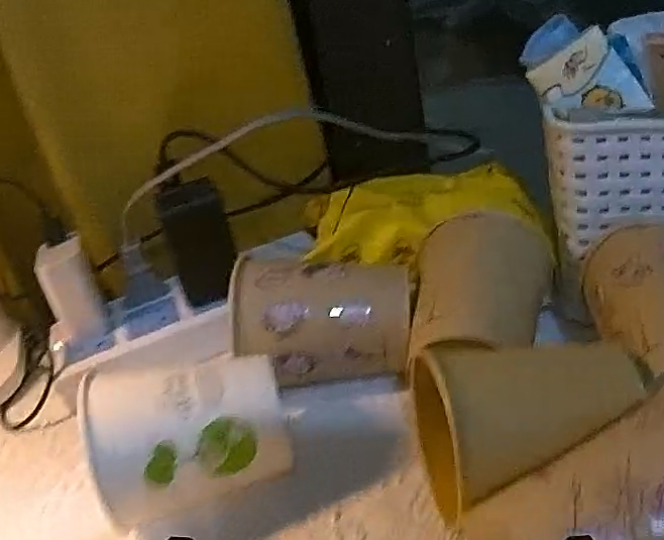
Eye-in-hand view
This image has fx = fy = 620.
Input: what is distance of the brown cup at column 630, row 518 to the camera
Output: About 146 mm from the camera.
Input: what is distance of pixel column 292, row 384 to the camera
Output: About 307 mm from the camera.
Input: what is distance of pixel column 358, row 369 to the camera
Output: About 298 mm from the camera.
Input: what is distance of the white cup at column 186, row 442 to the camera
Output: About 235 mm from the camera.
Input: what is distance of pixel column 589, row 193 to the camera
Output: About 284 mm from the camera.
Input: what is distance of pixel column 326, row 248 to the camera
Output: About 332 mm from the camera.
